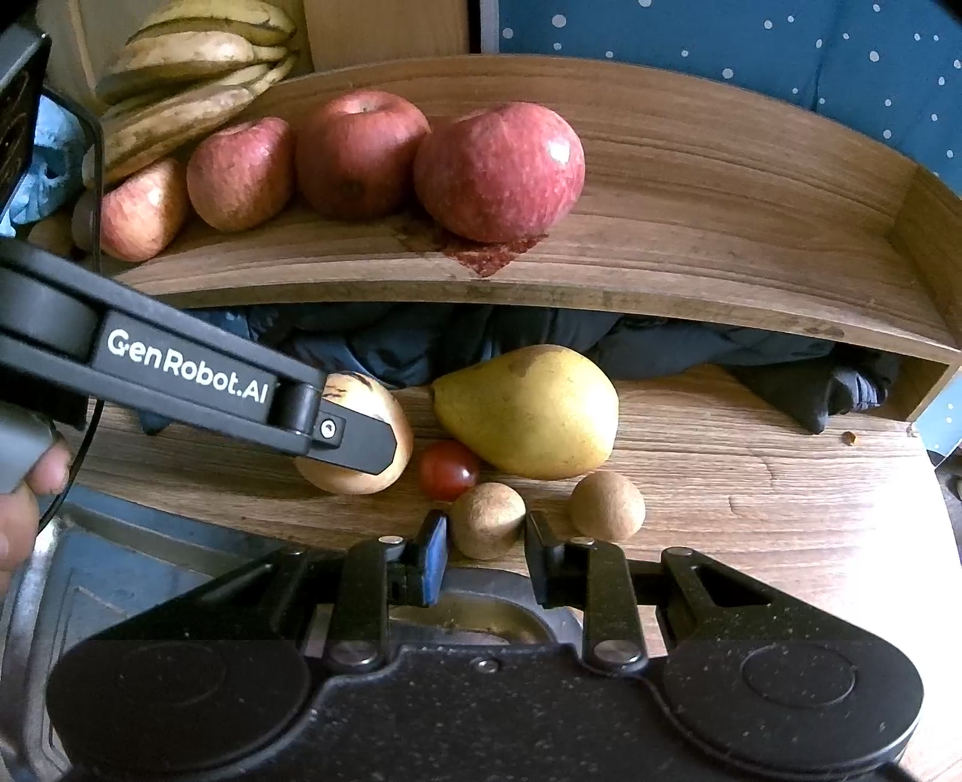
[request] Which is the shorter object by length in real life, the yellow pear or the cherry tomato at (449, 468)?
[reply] cherry tomato
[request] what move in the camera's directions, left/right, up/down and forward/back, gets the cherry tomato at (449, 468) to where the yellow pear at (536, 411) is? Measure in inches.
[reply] 1.3 right, then 0.9 up, then 0.7 back
